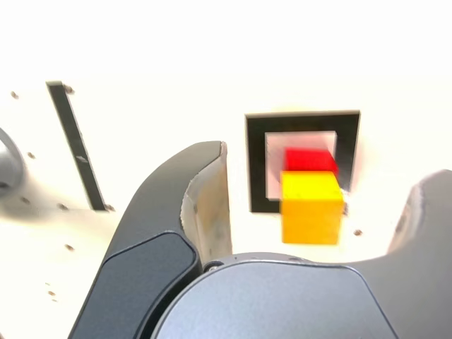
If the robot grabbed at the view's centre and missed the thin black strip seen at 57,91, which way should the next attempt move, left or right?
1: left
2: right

1: left

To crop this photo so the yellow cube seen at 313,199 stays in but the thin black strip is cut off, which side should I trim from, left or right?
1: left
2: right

1: left

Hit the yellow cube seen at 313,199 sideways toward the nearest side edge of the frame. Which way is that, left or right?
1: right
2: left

1: right

